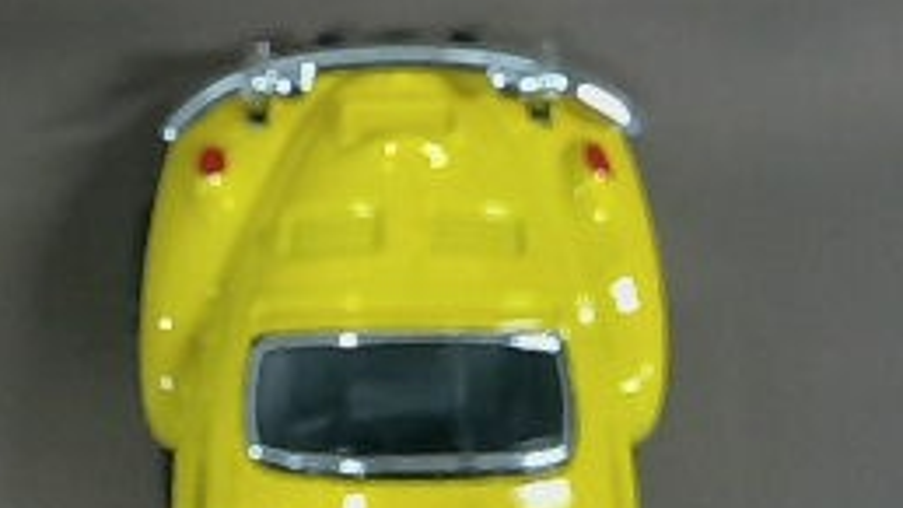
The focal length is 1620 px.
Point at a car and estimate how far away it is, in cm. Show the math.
Location: (397, 299)
Edge pixels: (173, 490), (635, 490)
Span in the image = 635 − 173 = 462 px
Physical span ≈ 3.9 cm
Distance from the camera = focal length × physical span / span in the image = 1620 × 3.9 / 462 = 13.7 cm
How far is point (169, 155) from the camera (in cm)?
14.7
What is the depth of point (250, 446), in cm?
13.4
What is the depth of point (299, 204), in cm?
14.1
